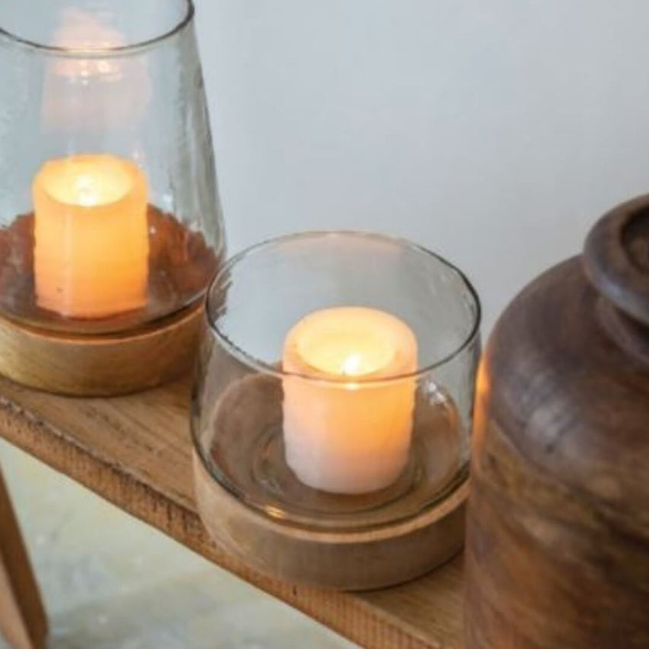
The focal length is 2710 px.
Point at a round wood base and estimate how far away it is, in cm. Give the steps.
Location: (331, 547)
Endpoints: (203, 524), (456, 551)
Span in pixels = sqrt((456 - 203)^2 + (551 - 524)^2) = 254 px
Real span: about 14.4 cm
Distance from the camera = focal length * real span / span in pixels = 2710 * 14.4 / 254 = 153.6 cm
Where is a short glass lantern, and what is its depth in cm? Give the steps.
Location: (338, 407)
Endpoints: (329, 585), (344, 231)
Span in pixels = sqrt((344 - 329)^2 + (585 - 231)^2) = 354 px
Real span: about 20.5 cm
Distance from the camera = focal length * real span / span in pixels = 2710 * 20.5 / 354 = 156.9 cm
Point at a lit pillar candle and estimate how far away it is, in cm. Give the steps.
Location: (348, 398)
Endpoints: (344, 492), (353, 307)
Span in pixels = sqrt((353 - 344)^2 + (492 - 307)^2) = 185 px
Real span: about 10.6 cm
Distance from the camera = focal length * real span / span in pixels = 2710 * 10.6 / 185 = 155.3 cm
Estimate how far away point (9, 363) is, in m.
1.687
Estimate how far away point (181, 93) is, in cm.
167.5
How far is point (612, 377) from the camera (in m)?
1.264
